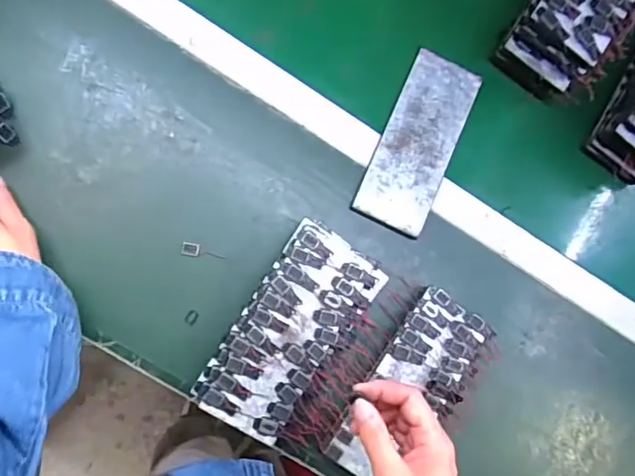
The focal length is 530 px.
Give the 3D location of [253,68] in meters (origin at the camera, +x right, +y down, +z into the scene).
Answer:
(-0.068, -0.181, 0.570)

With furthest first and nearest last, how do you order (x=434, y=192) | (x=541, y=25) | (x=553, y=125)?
(x=553, y=125) → (x=434, y=192) → (x=541, y=25)

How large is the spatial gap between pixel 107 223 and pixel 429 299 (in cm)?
33.6

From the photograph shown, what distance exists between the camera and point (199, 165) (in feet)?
1.79

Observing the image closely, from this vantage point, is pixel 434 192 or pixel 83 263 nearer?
pixel 83 263

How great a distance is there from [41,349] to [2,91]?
0.27 metres

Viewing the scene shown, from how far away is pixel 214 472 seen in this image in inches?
19.35

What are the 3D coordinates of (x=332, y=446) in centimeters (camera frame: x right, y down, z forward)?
(1.5, 20.6, 52.7)

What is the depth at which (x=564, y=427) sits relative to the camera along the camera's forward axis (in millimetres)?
591

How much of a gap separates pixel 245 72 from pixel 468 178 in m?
0.33

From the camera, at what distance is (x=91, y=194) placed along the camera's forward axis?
0.53m

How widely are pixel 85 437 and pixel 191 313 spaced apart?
0.80m

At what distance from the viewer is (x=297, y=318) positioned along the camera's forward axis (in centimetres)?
51.6

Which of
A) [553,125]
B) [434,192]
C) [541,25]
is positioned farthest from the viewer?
[553,125]

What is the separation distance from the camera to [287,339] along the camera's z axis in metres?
0.51

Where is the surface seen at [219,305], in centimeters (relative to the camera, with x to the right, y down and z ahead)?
(-10.0, 6.9, 54.4)

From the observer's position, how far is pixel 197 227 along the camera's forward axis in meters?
0.54

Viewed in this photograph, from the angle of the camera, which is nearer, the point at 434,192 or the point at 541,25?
the point at 541,25

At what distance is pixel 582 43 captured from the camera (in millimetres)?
517

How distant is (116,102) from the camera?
1.769ft

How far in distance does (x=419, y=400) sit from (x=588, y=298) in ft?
1.12

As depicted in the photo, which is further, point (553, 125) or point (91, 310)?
point (553, 125)

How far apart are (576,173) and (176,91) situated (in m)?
0.47
